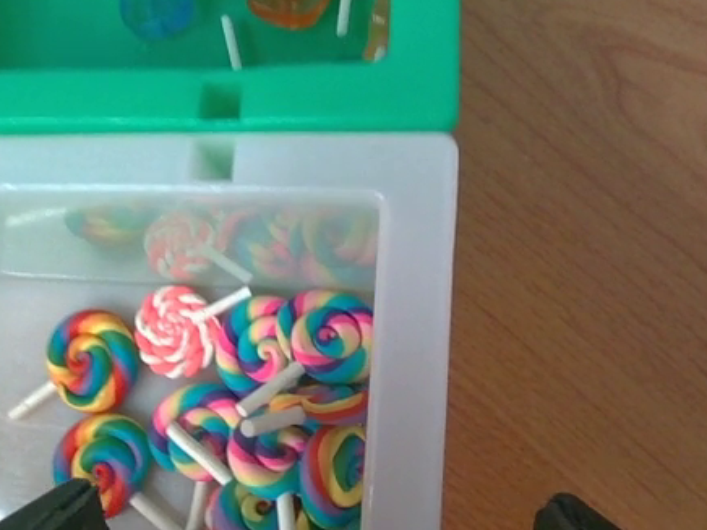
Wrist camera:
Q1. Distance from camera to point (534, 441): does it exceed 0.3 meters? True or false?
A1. false

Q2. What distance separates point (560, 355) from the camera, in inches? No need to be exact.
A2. Point (560, 355) sits 6 inches from the camera.

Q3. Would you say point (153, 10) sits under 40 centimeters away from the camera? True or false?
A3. true

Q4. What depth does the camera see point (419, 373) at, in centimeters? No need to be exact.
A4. The distance from the camera to point (419, 373) is 9 centimeters.

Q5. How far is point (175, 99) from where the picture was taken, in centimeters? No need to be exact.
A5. Along the camera's viewing axis, point (175, 99) is 10 centimeters out.

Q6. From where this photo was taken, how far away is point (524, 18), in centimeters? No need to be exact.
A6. In this image, the depth of point (524, 18) is roughly 18 centimeters.

